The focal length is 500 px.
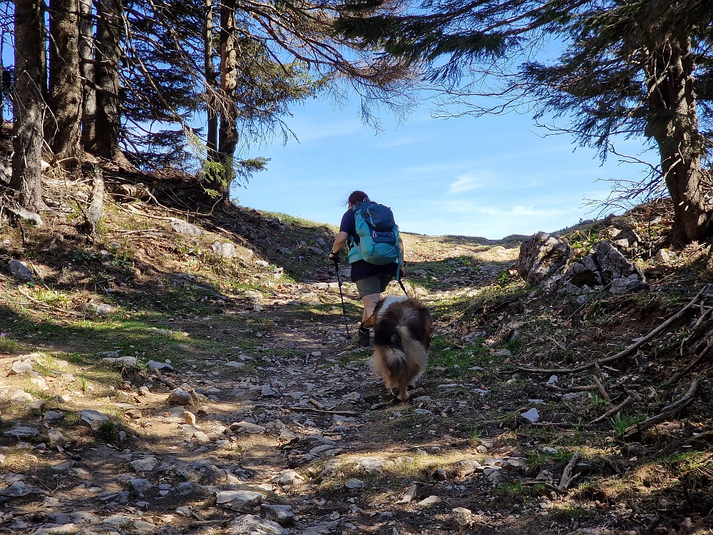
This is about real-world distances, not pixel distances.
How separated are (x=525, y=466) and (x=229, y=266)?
904 centimetres

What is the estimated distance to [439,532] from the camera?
114 inches

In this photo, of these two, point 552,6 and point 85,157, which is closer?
point 552,6

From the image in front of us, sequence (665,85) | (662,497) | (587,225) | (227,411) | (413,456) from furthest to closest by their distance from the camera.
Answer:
(587,225), (665,85), (227,411), (413,456), (662,497)

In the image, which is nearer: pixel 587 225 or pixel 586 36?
pixel 586 36

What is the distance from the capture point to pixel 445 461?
3.68 meters

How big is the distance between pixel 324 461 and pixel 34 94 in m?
8.53

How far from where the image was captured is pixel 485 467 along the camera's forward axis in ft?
11.6

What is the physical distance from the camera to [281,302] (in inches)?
425

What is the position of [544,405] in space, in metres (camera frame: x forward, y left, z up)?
(4.53, -1.70, -1.25)

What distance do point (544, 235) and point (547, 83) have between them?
2583mm

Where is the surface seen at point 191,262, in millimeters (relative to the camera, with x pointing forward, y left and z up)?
(10828, 3571, 100)

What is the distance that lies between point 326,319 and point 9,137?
8.93 metres

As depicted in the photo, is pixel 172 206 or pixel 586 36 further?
pixel 172 206

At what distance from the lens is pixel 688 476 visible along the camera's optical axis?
9.79 feet

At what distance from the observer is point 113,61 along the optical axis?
12.2 meters

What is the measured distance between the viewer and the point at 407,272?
44.2ft

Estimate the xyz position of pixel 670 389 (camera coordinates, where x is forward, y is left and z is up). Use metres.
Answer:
(4.11, -2.58, -1.00)

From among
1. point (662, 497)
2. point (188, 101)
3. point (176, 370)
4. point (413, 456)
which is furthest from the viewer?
point (188, 101)

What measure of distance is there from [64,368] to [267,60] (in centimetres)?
1195

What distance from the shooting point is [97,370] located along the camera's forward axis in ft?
17.3

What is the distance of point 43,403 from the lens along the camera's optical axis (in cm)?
411

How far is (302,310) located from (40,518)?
7471 millimetres
